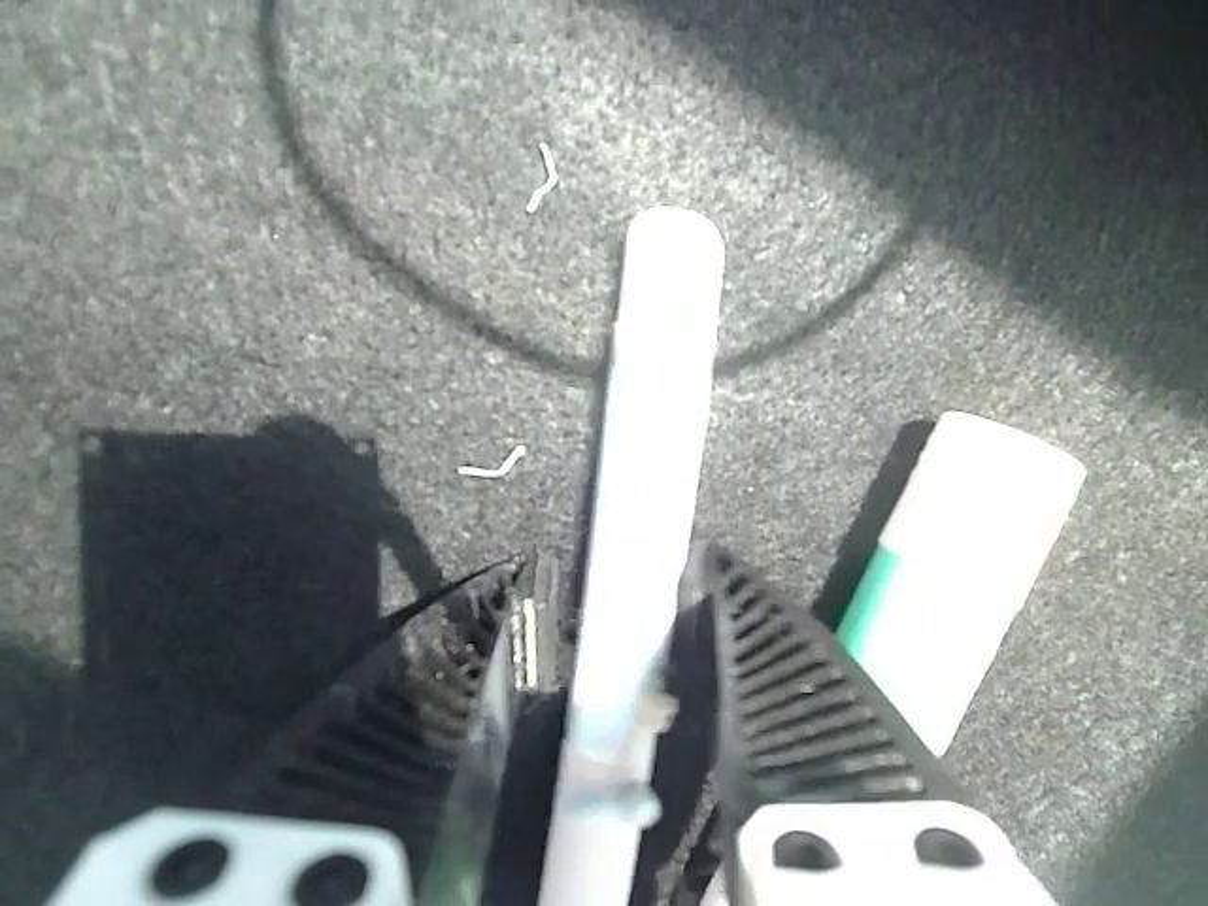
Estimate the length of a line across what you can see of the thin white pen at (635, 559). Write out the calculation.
Actual span ~ 1.4 cm
Edge pixels: (586, 553), (683, 566)
Span in pixels = sqrt((683 - 586)**2 + (566 - 553)**2) = 98 px
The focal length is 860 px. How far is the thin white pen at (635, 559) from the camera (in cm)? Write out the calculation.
Distance = focal length * actual span / span in pixels = 860 * 1.4 / 98 = 12.3 cm
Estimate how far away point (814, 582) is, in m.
0.131
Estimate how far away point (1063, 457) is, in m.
0.121
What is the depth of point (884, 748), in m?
0.088
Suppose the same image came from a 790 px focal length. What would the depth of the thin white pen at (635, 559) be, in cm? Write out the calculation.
Distance = focal length * actual span / span in pixels = 790 * 1.4 / 98 = 11.3 cm
